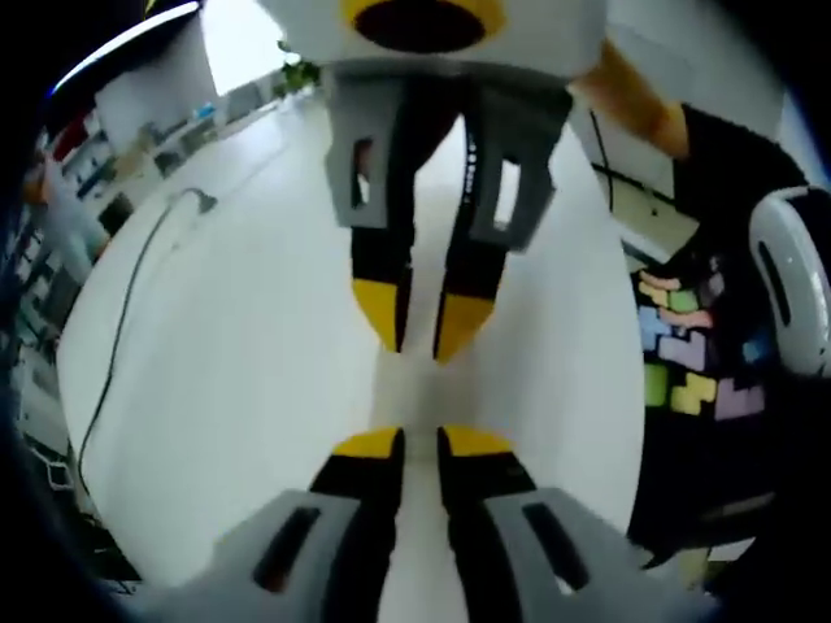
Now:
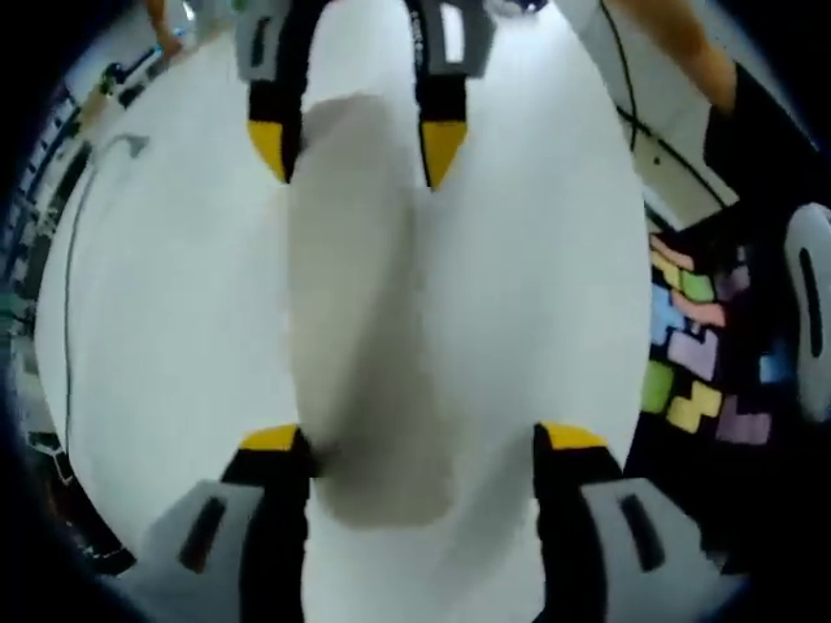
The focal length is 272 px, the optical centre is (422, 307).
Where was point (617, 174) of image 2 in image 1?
[598, 230]
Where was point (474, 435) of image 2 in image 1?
[516, 410]
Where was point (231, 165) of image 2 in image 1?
[313, 232]
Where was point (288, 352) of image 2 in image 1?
[375, 357]
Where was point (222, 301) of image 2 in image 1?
[315, 324]
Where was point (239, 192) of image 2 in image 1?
[325, 252]
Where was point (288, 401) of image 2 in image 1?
[373, 393]
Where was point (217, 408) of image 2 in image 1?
[302, 404]
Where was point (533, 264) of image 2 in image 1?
[541, 296]
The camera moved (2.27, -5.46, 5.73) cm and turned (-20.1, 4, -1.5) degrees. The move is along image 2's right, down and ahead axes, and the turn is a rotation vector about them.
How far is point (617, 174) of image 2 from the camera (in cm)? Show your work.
Same point in image 1: (598, 230)
Lens distortion: too large to triangulate
Depth ≈ 16.7 cm
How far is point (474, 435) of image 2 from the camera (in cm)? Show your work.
Same point in image 1: (516, 410)
Lens distortion: too large to triangulate
Depth ≈ 12.2 cm
